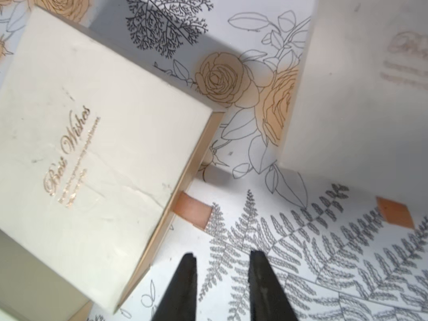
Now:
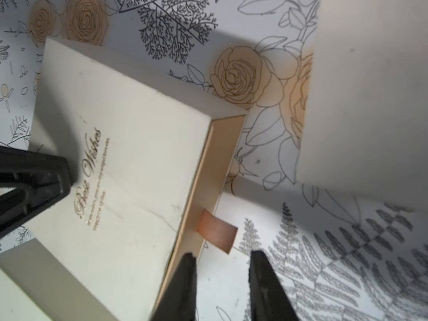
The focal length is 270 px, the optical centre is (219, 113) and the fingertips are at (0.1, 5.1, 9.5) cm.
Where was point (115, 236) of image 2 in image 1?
[92, 213]
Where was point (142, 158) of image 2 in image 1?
[135, 139]
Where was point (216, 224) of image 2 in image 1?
[192, 204]
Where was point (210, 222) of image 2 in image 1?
[187, 202]
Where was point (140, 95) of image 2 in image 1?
[141, 81]
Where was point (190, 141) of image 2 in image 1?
[189, 129]
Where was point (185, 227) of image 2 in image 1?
[170, 205]
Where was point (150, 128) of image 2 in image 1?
[148, 112]
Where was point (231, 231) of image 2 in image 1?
[208, 211]
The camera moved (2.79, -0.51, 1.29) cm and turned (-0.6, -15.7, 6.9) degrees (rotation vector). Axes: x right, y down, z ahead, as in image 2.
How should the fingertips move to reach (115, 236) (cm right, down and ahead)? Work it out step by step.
Same point in image 1: (92, 213)
Lens distortion: small
Corrected for the turn = (92, 213) rotated by (0.6, 15.7, -6.9) degrees = (185, 211)
Disparity in x = 185 − 115 = 70 px
Pixels from centre = 185 − 219 = -34 px
Depth = (focal length × move right − pixels from centre × move ahead) ÷ disparity = (270 × 2.79 − (-34) × 1.29) ÷ 70 = (753.3 − (-43.86)) ÷ 70 = 797.16 ÷ 70 = 11.4 cm
Right of the camera ≈ -4.4 cm
Down from the camera ≈ 4.8 cm
From the fingertips = (right, down, depth) − fingertips = (-4.4, 4.8, 11.4) − (0.1, 5.1, 9.5) = (-4.5, -0.3, 1.9) cm
Would the fingertips close on that exact spot? no
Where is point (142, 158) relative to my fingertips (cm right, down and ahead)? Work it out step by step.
Same point in image 1: (135, 139)
Lens distortion: small
Corrected for the turn = (135, 139) rotated by (0.6, 15.7, -6.9) degrees = (215, 140)
Disparity in x = 215 − 142 = 73 px
Pixels from centre = 215 − 219 = -4 px
Depth = (focal length × move right − pixels from centre × move ahead) ÷ disparity = (270 × 2.79 − (-4) × 1.29) ÷ 73 = (753.3 − (-5.16)) ÷ 73 = 758.46 ÷ 73 = 10.4 cm
Right of the camera = (x − centre x) × depth ÷ focal length = (142 − 219) × 10.4 ÷ 270 = -3.0 cm
Down from the camera = (y − centre y) × depth ÷ focal length = (158 − 113) × 10.4 ÷ 270 = 1.7 cm
From the fingertips = (right, down, depth) − fingertips = (-3.0, 1.7, 10.4) − (0.1, 5.1, 9.5) = (-3.1, -3.4, 0.9) cm
Would the fingertips close on that exact spot? no
